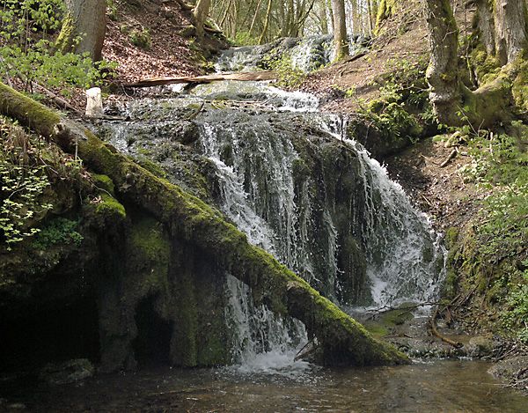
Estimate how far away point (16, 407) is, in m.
4.99
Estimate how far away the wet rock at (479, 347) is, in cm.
704.3
